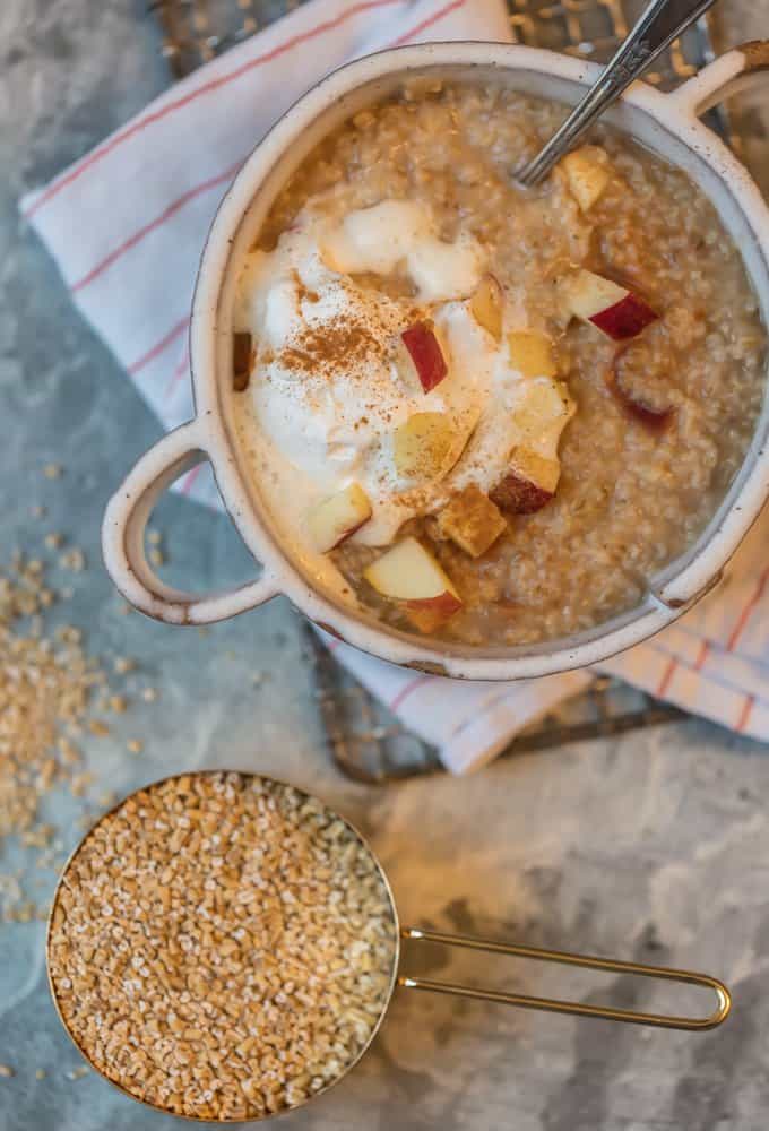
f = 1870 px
the gold metal handle at (581, 963) aperture needed - 0.013 meters
depth reading for the oats in measuring cup at (222, 947) - 0.452 meters
gripper opening for the bowl handle at (134, 528) - 0.036 meters
width across the oats in measuring cup at (222, 947) - 0.083 meters
the gold metal handle at (581, 963) camera depth - 0.433 meters
